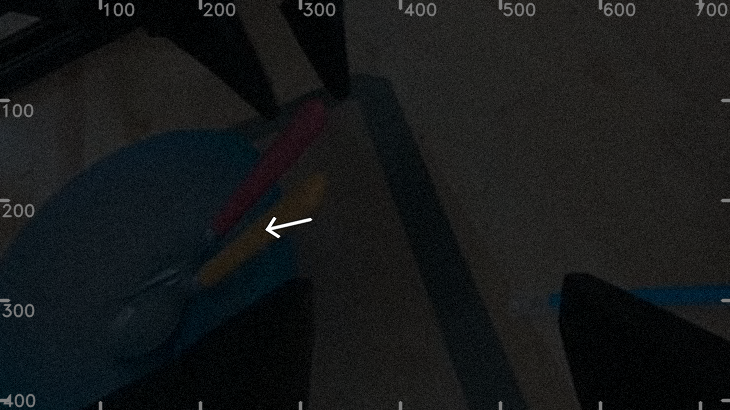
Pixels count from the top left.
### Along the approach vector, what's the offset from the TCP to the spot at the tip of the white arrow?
16.5 cm.

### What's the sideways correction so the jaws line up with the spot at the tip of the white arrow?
5.8 cm left.

